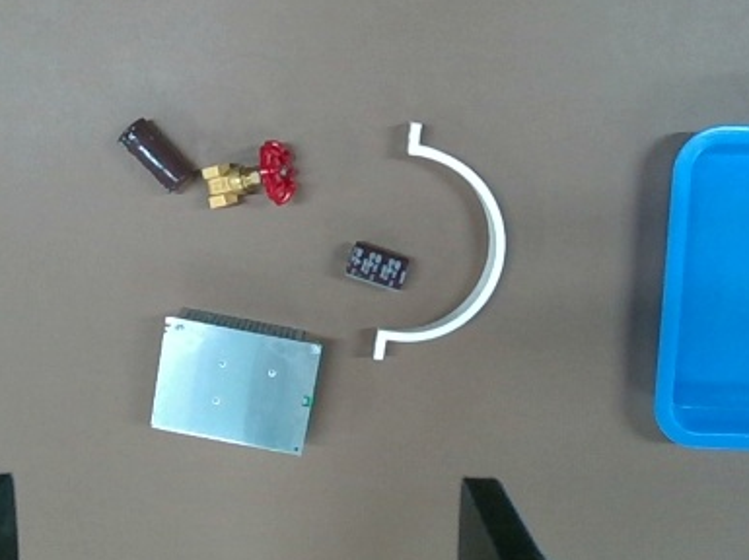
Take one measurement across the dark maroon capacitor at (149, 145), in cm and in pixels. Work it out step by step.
Physical size ≈ 6.3 cm
Edge pixels: (130, 125), (184, 182)
Size in pixels = sqrt((184 - 130)^2 + (182 - 125)^2) = 79 px
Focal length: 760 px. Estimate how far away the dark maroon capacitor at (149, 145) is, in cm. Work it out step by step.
Distance from the camera = focal length * physical size / size in pixels = 760 * 6.3 / 79 = 60.6 cm
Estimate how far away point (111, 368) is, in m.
0.668
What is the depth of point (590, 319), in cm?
63.6
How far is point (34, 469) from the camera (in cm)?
68.6
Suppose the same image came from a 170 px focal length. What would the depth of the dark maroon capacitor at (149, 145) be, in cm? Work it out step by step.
Distance from the camera = focal length * physical size / size in pixels = 170 * 6.3 / 79 = 13.6 cm
